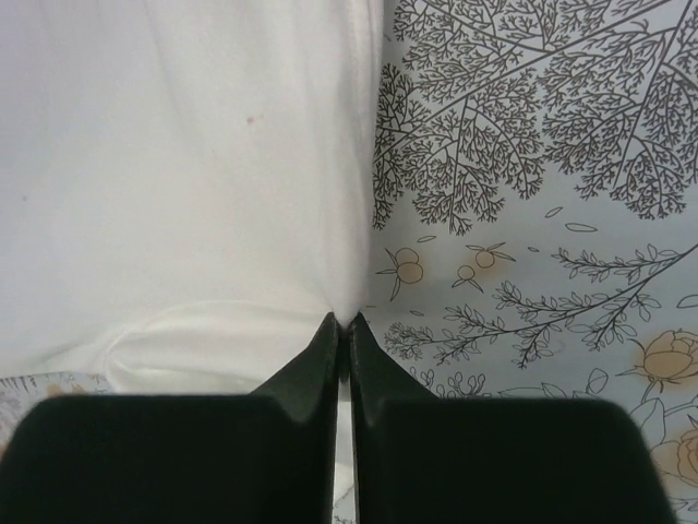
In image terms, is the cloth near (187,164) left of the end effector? yep
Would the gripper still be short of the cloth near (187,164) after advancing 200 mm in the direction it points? nope
